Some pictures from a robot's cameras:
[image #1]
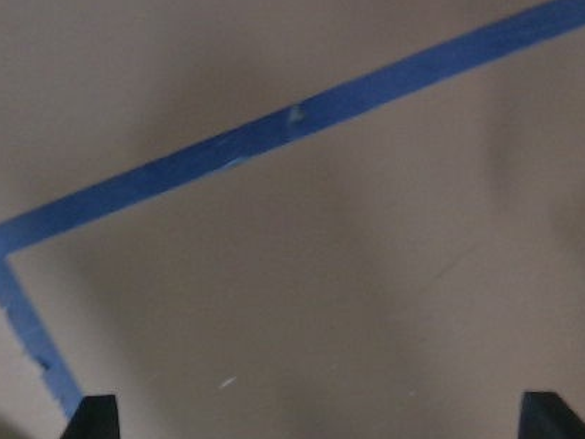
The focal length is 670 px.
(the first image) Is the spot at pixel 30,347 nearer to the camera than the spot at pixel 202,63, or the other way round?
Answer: spot at pixel 202,63
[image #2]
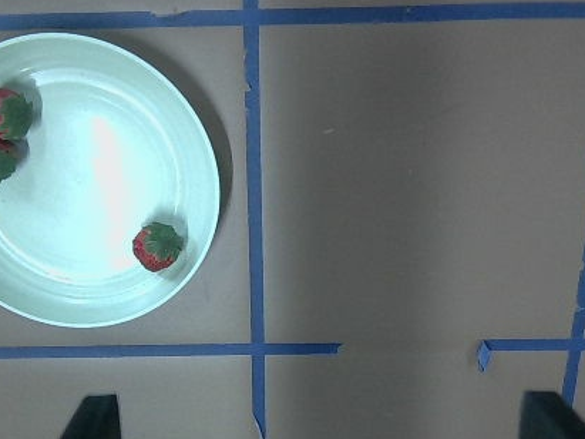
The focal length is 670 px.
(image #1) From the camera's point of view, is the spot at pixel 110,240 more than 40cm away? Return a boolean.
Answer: false
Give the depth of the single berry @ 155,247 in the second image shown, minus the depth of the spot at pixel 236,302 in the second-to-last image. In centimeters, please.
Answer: 23
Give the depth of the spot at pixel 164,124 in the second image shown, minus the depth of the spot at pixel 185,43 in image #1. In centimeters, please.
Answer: 26
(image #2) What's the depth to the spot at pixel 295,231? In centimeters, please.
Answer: 47
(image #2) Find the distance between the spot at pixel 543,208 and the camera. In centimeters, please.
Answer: 47
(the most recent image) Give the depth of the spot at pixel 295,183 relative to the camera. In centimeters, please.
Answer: 46
